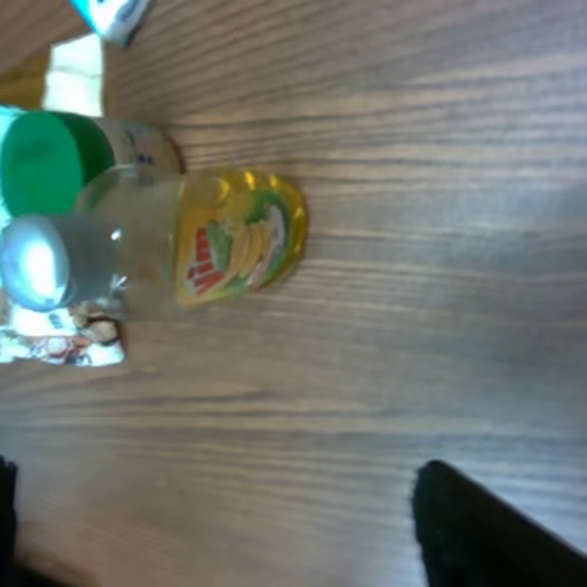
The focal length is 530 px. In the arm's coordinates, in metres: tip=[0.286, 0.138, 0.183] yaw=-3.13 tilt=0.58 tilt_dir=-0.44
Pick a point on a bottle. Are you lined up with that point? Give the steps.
Bottle: pixel (173, 242)
Where the gripper would land: (432, 301)
Error right in the picture ≈ -0.074 m
Error up in the picture ≈ 0.034 m
Picture right, in the arm's axes = (cos(yaw), sin(yaw)) = (cos(-3.13), sin(-3.13)) = (-1.000, -0.012)
Picture up, in the arm's axes = (-sin(yaw), cos(yaw)) = (0.012, -1.000)
Move = error right × picture right + error up × picture up = -0.074 × (-1.000, -0.012) + 0.034 × (0.012, -1.000) = (0.074, -0.033) m
Goal = tip + move = (0.286, 0.138) + (0.074, -0.033) = (0.360, 0.105) m
Length of the move = √(0.074² + (-0.033)²) = 0.081 m
Lined up (within 0.02 m)? 0.081 ≥ 0.02, so no
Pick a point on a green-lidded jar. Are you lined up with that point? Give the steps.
Green-lidded jar: pixel (61, 145)
Where the gripper would land: (432, 301)
Error right in the picture ≈ -0.163 m
Error up in the picture ≈ 0.073 m
Picture right, in the arm's axes = (cos(yaw), sin(yaw)) = (cos(-3.13), sin(-3.13)) = (-1.000, -0.012)
Picture up, in the arm's axes = (-sin(yaw), cos(yaw)) = (0.012, -1.000)
Move = error right × picture right + error up × picture up = -0.163 × (-1.000, -0.012) + 0.073 × (0.012, -1.000) = (0.164, -0.071) m
Goal = tip + move = (0.286, 0.138) + (0.164, -0.071) = (0.450, 0.067) m
Length of the move = √(0.164² + (-0.071)²) = 0.179 m
Lined up (within 0.02 m)? 0.179 ≥ 0.02, so no
